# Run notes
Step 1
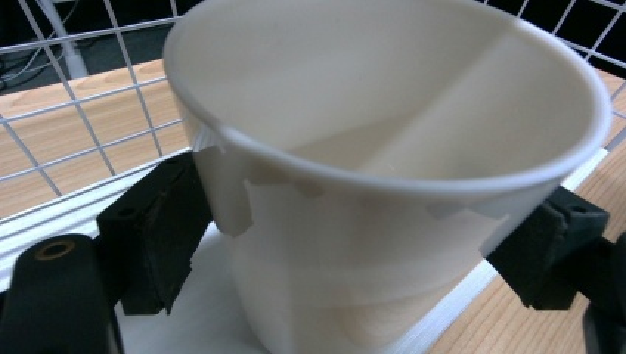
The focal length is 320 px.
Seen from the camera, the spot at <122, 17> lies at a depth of 167.3 cm.
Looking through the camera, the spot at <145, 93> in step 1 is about 24.4 cm away.
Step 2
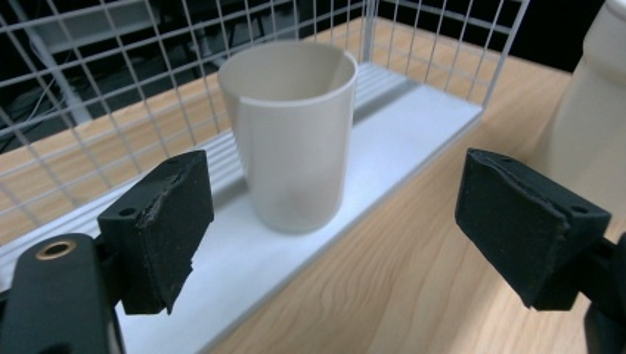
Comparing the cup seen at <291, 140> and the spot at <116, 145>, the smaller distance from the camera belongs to the cup seen at <291, 140>.
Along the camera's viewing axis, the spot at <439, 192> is 26.4 cm out.
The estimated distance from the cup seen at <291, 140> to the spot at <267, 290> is 9.6 cm.
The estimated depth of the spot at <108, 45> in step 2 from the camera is 188.2 cm.
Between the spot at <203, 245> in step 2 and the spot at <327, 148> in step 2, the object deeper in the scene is the spot at <203, 245> in step 2.
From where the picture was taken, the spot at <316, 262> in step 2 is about 21.9 cm away.
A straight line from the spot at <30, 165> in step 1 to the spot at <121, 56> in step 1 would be 172.1 cm long.
